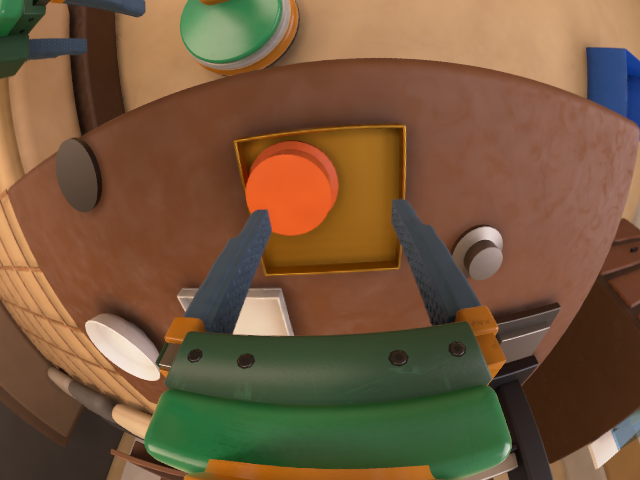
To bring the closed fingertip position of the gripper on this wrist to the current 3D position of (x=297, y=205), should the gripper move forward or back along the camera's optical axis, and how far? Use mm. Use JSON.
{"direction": "forward", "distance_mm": 30}

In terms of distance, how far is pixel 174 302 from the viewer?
32.7cm

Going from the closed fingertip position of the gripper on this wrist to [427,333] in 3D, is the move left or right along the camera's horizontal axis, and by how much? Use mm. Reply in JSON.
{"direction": "right", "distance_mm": 21}

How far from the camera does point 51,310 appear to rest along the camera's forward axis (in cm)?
64.6

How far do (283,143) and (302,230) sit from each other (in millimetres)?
74

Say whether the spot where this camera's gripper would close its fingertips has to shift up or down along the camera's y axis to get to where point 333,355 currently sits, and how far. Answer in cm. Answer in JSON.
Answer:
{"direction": "down", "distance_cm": 4.4}

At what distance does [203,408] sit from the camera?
44mm

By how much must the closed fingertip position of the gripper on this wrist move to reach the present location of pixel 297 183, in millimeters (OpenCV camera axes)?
(-24, -26, 21)

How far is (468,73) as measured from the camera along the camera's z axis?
0.167 meters

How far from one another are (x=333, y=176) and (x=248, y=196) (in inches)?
2.84

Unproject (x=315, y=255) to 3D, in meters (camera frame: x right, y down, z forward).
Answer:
(-0.005, 0.016, 0.261)

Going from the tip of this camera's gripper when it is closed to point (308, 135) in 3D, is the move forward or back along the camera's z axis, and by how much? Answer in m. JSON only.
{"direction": "forward", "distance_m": 0.033}

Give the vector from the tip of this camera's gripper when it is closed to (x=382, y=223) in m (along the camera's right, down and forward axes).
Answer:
(0.053, 0.001, 0.072)

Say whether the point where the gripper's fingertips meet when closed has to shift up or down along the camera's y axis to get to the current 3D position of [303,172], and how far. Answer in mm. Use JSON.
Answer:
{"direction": "up", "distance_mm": 34}

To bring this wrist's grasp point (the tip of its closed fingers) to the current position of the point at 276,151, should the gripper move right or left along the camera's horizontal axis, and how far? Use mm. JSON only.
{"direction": "left", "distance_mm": 42}

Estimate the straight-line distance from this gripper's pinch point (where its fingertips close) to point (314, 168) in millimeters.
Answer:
41

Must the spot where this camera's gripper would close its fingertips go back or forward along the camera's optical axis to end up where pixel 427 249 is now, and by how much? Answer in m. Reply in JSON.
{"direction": "back", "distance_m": 0.061}

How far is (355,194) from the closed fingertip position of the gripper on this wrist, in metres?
0.068

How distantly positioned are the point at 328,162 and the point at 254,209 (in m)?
0.072

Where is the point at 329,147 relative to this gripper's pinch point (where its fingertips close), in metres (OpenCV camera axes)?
(0.001, -0.061, 0.038)
